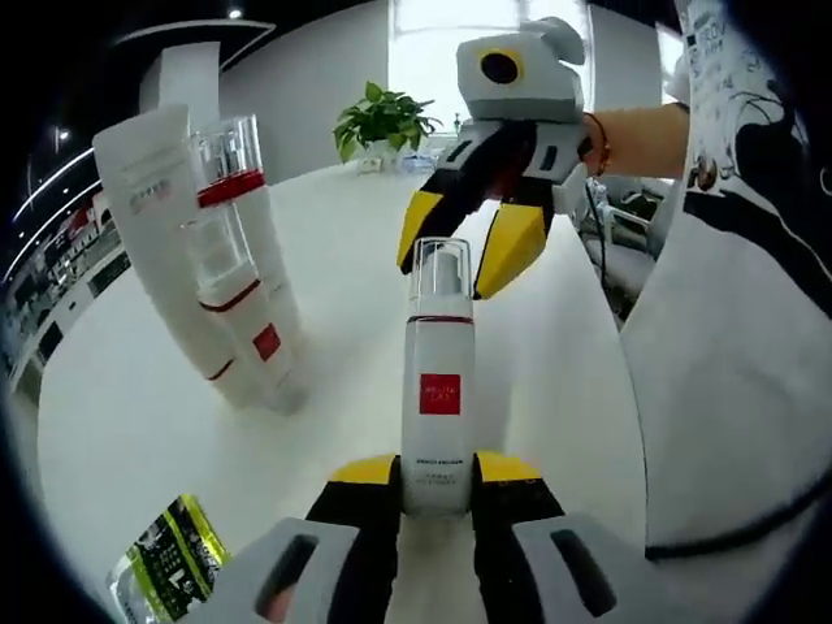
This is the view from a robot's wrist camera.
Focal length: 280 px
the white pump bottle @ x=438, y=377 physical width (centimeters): 2.7
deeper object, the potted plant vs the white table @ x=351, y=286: potted plant
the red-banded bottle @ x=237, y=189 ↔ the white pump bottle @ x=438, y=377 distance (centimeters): 14.3
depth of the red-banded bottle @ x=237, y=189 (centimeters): 10.7
